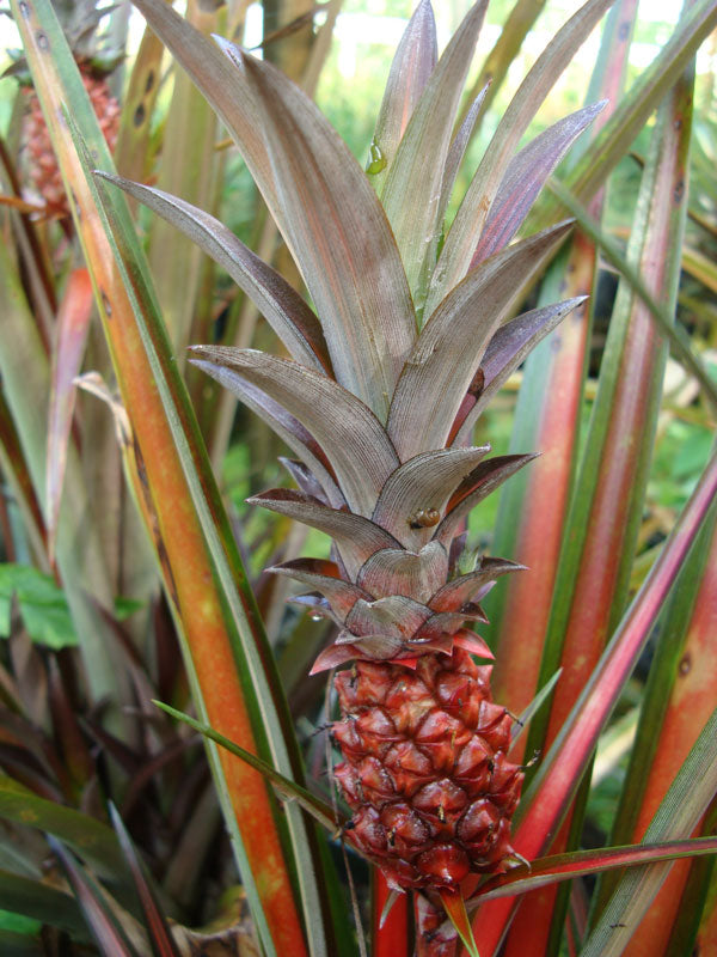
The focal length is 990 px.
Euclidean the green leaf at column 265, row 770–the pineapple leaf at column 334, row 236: 21.1 cm
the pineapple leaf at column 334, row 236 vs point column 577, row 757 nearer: the pineapple leaf at column 334, row 236
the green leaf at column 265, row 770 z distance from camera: 39.5 cm
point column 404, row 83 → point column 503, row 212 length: 7.4 cm
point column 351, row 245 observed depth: 38.0 cm
